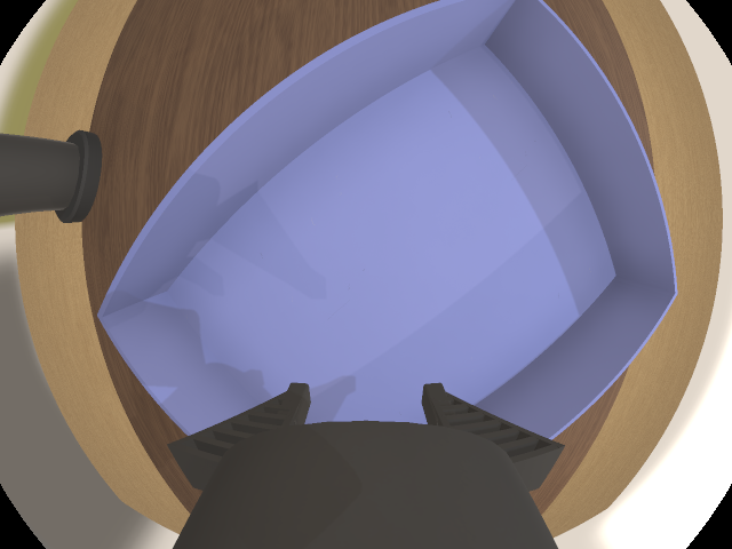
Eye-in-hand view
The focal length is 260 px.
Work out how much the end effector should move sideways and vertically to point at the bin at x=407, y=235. Right 0.023 m, up 0.068 m.
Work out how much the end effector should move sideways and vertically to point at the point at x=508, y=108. Right 0.090 m, up 0.153 m.
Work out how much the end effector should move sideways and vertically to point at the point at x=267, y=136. Left 0.041 m, up 0.112 m.
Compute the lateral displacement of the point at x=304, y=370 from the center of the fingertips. Left 0.039 m.
